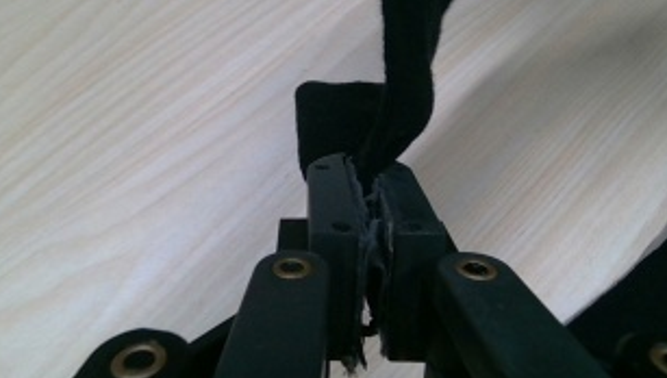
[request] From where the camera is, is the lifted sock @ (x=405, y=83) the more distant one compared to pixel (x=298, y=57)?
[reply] No.
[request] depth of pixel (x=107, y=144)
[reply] 0.204m.
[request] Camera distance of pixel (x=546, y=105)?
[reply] 0.219m.
